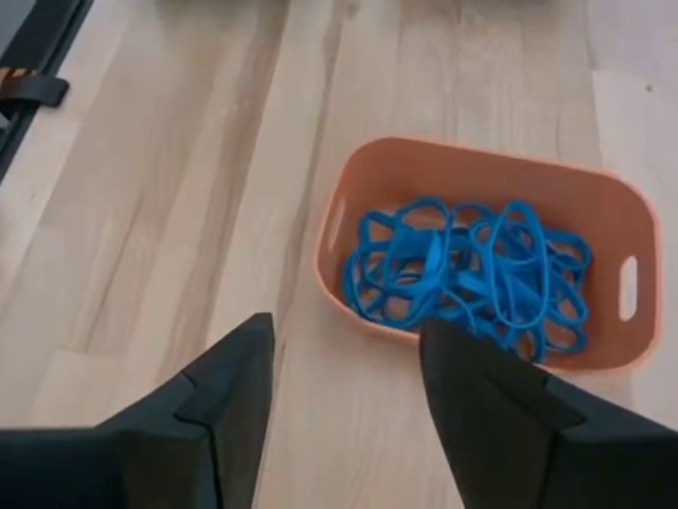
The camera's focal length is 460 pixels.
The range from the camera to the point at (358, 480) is 23.4 cm.
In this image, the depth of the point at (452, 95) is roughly 34.1 cm.
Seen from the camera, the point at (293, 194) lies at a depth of 30.8 cm.
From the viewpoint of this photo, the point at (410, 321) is 24.5 cm away.
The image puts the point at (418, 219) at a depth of 28.8 cm.
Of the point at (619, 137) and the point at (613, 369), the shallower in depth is the point at (613, 369).
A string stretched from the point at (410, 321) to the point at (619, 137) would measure 20.3 cm.
